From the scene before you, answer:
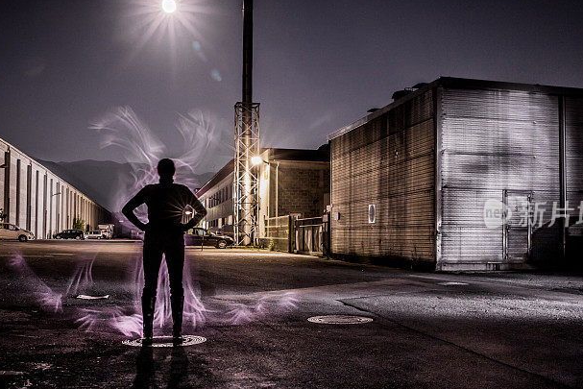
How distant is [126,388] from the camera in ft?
13.3

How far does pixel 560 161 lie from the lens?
18.5 meters

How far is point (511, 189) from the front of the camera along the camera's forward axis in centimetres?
1806

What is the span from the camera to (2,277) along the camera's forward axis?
44.1 ft

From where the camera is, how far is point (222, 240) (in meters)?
44.0

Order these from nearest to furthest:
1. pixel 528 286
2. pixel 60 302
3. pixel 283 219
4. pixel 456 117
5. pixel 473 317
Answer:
1. pixel 473 317
2. pixel 60 302
3. pixel 528 286
4. pixel 456 117
5. pixel 283 219

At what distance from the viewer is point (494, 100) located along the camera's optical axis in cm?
1820

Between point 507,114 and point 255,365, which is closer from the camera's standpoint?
point 255,365

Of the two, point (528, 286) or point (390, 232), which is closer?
point (528, 286)

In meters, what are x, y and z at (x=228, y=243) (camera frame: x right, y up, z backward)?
(-5.20, -4.04, -44.68)

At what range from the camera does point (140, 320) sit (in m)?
7.49

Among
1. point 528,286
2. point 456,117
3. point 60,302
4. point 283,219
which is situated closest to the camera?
point 60,302

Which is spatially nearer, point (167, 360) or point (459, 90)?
point (167, 360)

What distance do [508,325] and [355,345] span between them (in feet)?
8.55

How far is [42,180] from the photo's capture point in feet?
241

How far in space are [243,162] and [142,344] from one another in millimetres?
42152

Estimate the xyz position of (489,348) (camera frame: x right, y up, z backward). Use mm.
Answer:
(2087, -1620, -5581)

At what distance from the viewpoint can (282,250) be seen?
37.3 metres

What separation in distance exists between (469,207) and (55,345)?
48.1 ft

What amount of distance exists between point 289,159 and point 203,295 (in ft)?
115

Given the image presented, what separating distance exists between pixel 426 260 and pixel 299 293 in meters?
8.32

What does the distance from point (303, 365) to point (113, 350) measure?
78.7 inches

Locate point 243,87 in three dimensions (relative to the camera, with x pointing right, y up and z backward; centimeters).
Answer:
(-403, 900, -4629)
